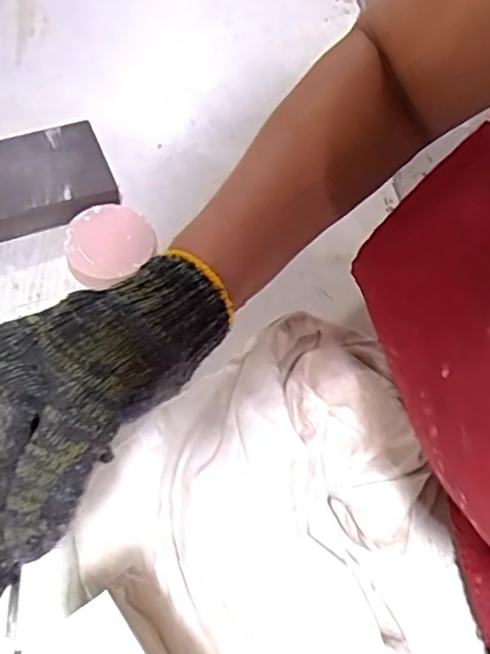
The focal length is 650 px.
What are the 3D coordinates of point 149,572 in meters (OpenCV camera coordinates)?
(-0.053, 0.136, 0.355)

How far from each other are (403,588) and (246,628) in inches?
4.00

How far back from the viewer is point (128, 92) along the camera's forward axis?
0.552 meters

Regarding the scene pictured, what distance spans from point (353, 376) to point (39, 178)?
0.883ft

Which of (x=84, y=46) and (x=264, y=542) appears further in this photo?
(x=84, y=46)

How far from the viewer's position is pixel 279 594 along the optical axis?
1.110 feet

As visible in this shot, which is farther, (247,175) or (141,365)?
(247,175)

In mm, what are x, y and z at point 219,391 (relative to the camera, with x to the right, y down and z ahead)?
(-15, 37, 374)

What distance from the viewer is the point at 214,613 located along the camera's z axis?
33.9 cm

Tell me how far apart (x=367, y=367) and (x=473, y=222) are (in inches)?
6.67

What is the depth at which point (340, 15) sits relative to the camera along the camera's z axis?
605 mm

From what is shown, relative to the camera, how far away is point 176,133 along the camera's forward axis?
0.537m

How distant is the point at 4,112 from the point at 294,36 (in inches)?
10.23

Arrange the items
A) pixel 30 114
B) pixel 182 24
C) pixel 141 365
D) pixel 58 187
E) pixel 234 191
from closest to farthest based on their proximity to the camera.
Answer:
pixel 141 365, pixel 234 191, pixel 58 187, pixel 30 114, pixel 182 24

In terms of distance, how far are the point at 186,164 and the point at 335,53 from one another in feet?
0.606

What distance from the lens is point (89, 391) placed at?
9.45 inches

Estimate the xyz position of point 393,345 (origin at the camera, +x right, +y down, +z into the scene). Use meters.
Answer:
(0.059, 0.008, 0.257)

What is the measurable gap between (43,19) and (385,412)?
47.4 cm

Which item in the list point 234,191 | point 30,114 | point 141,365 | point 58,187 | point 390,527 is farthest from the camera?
point 30,114

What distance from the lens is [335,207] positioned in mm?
351

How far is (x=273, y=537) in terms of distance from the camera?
33.9cm

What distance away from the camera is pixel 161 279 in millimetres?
273

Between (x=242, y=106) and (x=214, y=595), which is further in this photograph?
(x=242, y=106)
